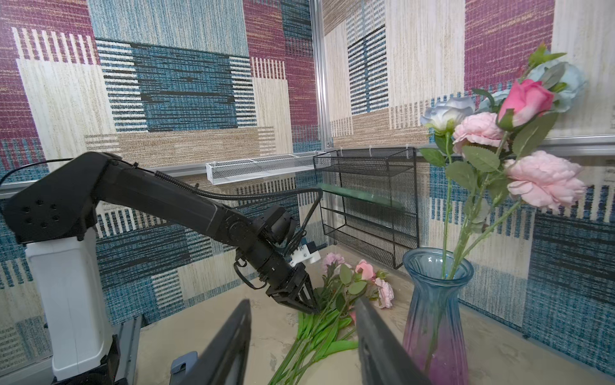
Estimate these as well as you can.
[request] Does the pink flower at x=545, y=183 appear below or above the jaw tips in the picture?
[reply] above
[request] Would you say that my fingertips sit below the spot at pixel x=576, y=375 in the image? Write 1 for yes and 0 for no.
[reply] 0
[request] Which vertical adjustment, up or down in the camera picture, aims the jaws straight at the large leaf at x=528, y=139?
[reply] up
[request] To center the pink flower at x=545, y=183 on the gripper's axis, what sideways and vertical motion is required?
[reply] right 293 mm, then down 22 mm
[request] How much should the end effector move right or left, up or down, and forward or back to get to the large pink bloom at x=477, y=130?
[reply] right 259 mm, then up 18 mm, then forward 268 mm
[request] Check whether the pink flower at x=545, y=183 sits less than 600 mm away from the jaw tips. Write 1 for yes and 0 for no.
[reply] 1
